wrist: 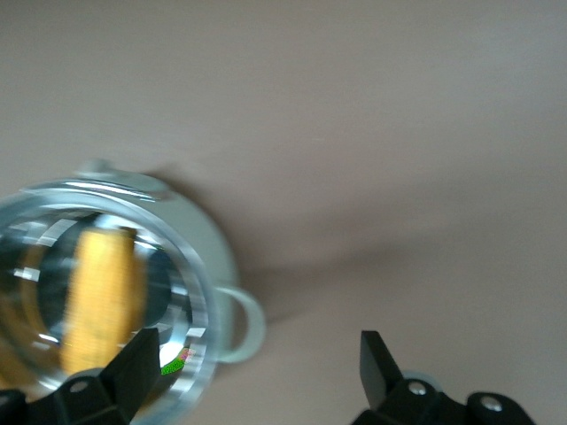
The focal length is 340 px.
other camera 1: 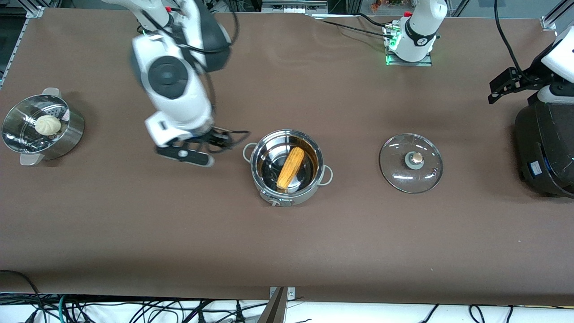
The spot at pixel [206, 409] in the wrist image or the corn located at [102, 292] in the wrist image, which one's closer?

Looks like the corn located at [102, 292] in the wrist image.

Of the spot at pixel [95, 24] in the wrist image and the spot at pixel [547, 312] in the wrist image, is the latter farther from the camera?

yep

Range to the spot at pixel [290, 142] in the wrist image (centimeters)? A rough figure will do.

41 cm, roughly.

